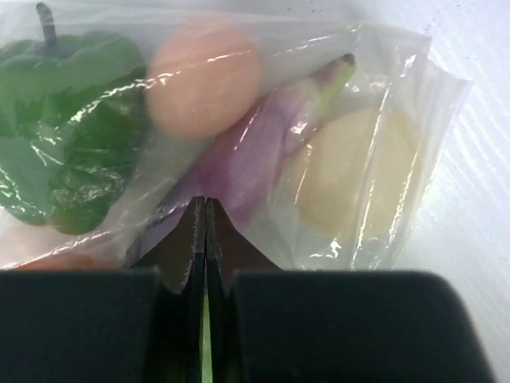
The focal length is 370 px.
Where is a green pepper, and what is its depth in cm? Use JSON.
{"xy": [48, 116], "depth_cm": 14.2}
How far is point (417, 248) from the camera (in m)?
0.180
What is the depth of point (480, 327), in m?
0.181
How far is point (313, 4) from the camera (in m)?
0.166
